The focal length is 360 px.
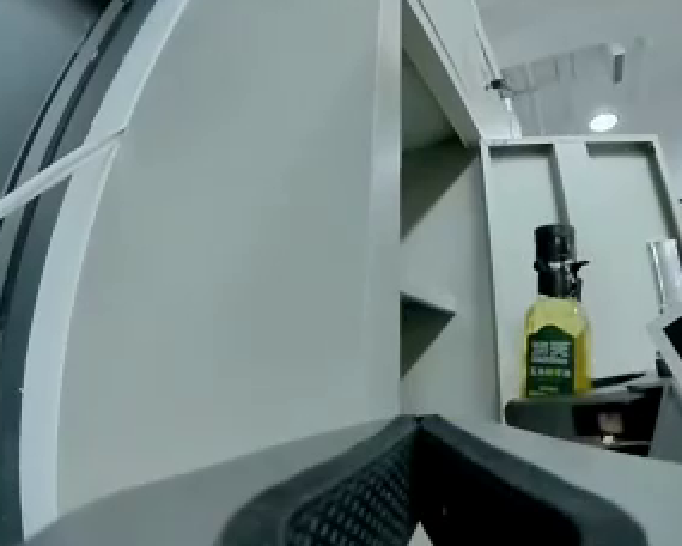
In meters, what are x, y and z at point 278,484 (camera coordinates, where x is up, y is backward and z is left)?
(-0.044, -0.072, 0.014)

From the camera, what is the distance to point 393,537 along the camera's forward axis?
0.285ft

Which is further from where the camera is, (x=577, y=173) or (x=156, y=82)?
(x=156, y=82)

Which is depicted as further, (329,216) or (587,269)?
(587,269)

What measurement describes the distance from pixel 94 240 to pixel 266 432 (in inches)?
14.43

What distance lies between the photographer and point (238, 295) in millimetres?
208

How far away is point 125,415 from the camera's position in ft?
0.867

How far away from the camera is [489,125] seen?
0.485 metres

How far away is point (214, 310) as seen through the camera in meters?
0.219

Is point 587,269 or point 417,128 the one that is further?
point 417,128

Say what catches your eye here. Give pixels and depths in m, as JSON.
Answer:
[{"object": "bottle", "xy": [553, 329], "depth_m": 0.225}]

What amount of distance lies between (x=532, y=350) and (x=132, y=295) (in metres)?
0.320

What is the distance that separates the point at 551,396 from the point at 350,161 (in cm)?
19.9

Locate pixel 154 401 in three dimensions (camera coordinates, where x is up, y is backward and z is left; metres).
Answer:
(-0.089, -0.241, 0.131)

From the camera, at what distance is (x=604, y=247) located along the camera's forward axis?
14.28 inches

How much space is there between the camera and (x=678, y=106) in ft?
12.076

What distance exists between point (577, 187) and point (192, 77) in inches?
18.92

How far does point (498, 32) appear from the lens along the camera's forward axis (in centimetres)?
159.5
